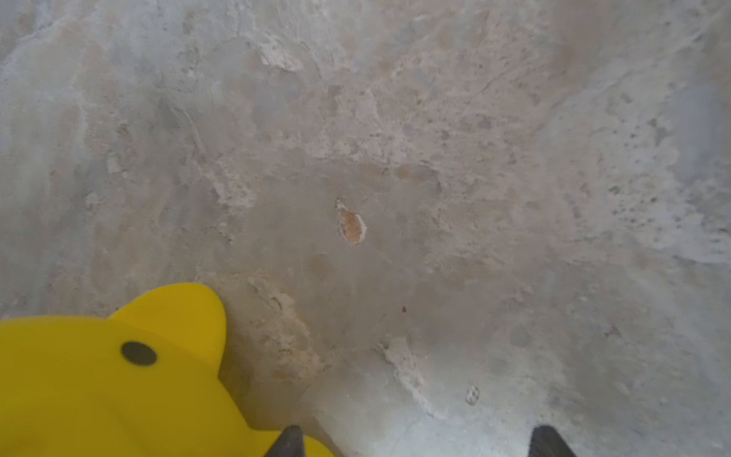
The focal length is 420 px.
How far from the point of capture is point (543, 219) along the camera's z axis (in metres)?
0.10

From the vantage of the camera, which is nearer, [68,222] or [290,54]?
[290,54]

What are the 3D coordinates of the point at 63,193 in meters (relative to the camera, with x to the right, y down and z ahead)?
(-0.115, -0.014, 0.178)

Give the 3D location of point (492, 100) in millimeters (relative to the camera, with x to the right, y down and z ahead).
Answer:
(34, -31, 106)

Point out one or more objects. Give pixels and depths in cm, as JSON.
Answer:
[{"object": "yellow pig", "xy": [29, 424], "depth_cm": 9.5}, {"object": "eye", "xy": [137, 353], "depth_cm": 11.7}]

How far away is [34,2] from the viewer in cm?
17.6

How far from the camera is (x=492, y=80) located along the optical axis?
0.348 ft

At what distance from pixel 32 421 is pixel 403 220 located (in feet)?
0.29

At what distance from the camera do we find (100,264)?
0.567 feet

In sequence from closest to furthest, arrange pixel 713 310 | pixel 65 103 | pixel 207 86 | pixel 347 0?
pixel 713 310 → pixel 347 0 → pixel 207 86 → pixel 65 103

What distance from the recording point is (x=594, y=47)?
0.10 metres

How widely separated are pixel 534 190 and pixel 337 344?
7.1cm

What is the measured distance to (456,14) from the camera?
109 millimetres

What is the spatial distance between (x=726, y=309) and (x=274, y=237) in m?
0.12

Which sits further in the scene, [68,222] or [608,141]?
[68,222]

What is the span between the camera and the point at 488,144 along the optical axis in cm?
10.8

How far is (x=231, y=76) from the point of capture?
14.1 cm

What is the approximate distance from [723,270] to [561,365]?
0.140ft
